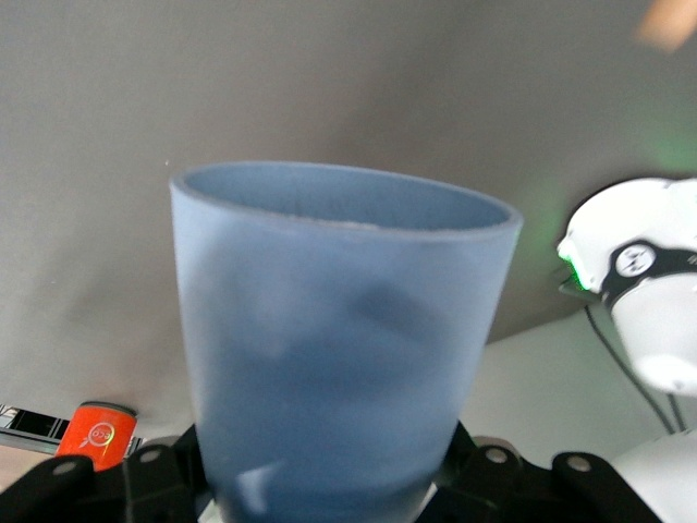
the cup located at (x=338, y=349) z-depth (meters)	0.082
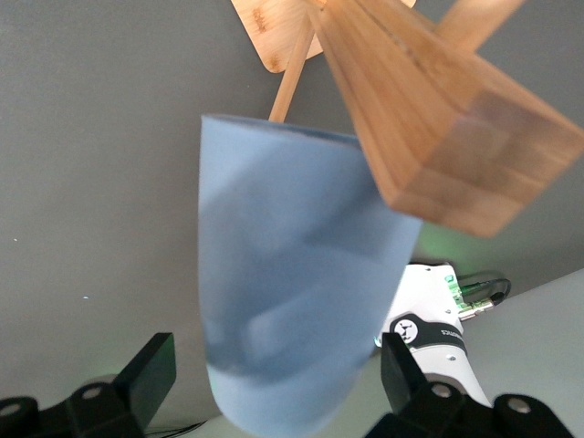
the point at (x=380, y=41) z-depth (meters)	0.087
